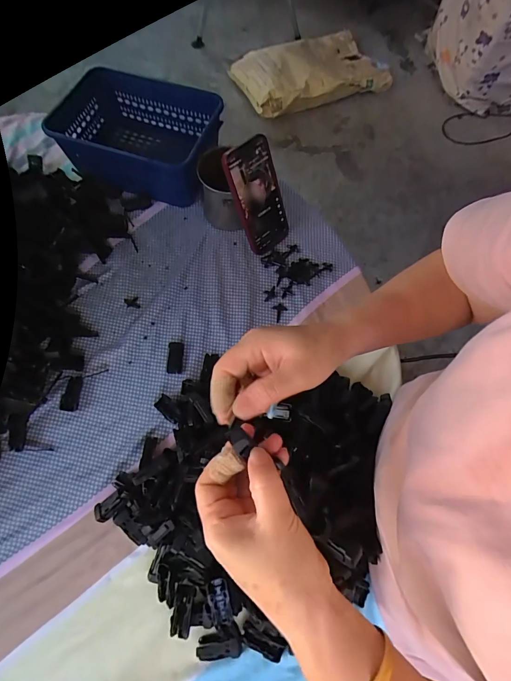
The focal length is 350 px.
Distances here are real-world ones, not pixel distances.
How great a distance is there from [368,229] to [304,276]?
3.869ft

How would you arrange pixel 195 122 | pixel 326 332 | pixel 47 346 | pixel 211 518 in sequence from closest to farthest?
1. pixel 211 518
2. pixel 326 332
3. pixel 47 346
4. pixel 195 122

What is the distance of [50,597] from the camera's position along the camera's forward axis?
40.2cm

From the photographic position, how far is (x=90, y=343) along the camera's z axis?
51.8 centimetres

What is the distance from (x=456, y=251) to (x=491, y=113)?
8.232ft

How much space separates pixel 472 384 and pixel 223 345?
0.355m

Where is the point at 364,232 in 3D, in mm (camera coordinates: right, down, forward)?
(487, -486, 1582)

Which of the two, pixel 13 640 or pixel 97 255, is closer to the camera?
pixel 13 640

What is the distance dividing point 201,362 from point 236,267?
171mm

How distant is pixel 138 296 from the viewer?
1.805ft

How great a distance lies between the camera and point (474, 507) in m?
0.201

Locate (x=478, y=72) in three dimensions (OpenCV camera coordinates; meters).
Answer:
(1.182, -1.424, 1.878)

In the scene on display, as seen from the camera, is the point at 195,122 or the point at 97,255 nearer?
the point at 97,255

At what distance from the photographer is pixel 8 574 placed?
0.409m

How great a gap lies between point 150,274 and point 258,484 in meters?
0.427

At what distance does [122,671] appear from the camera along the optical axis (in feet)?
1.237

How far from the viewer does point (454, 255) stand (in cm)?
28.0

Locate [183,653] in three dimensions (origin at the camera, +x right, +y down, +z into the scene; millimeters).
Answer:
(-78, 336, 381)

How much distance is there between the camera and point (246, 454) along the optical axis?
24.4cm

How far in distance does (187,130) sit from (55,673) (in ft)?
2.634

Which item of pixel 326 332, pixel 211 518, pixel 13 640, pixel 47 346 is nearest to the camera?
pixel 211 518

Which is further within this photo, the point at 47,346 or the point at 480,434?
the point at 47,346

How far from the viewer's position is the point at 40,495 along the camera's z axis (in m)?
0.443
